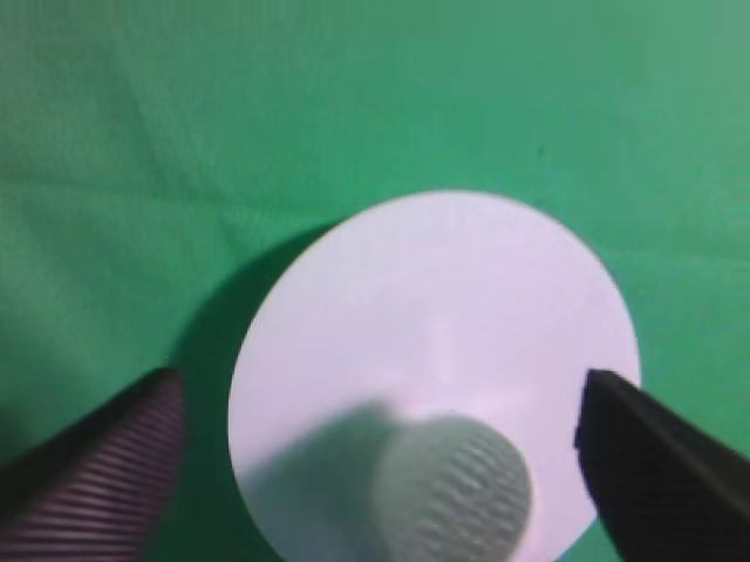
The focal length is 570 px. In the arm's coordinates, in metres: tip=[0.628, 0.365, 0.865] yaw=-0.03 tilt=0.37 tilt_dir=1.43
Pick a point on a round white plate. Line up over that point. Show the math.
Round white plate: pixel (469, 294)
Spot straight below the gripper: (377, 374)
Gap right in the image ≈ 0.026 m
Gap up in the image ≈ 0.022 m
Image right, in the arm's axes = (cos(yaw), sin(yaw)) = (cos(-0.03), sin(-0.03)) = (1.000, -0.030)
Image up, in the arm's axes = (-sin(yaw), cos(yaw)) = (0.030, 1.000)
Move = gap right × image right + gap up × image up = 0.026 × (1.000, -0.030) + 0.022 × (0.030, 1.000) = (0.027, 0.021) m
Target = tip + move = (0.628, 0.365) + (0.027, 0.021) = (0.655, 0.386) m
Distance to move = √(0.027² + 0.021²) = 0.034 m
Lined up before moving (within 0.02 m)? 0.034 ≥ 0.02, so no
